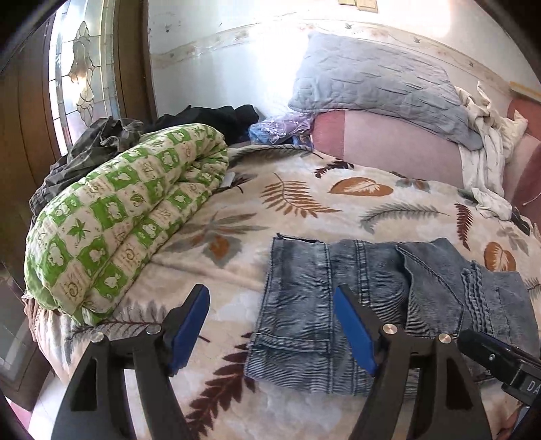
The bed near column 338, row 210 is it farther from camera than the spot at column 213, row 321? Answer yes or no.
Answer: yes
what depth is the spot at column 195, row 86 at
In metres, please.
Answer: roughly 0.808 m
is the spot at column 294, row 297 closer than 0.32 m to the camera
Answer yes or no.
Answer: yes
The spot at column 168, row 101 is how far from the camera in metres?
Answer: roughly 0.884 m
